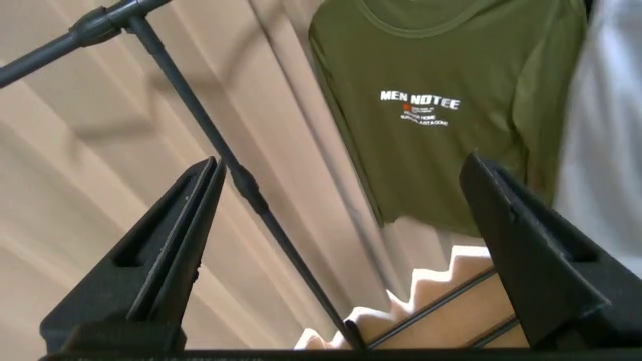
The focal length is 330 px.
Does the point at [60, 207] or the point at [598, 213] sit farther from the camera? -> point at [60, 207]
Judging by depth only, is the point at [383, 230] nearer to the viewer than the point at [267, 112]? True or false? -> False.
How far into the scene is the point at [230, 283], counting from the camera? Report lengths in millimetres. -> 984
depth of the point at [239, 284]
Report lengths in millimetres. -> 1002
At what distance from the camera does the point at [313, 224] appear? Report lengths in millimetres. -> 956
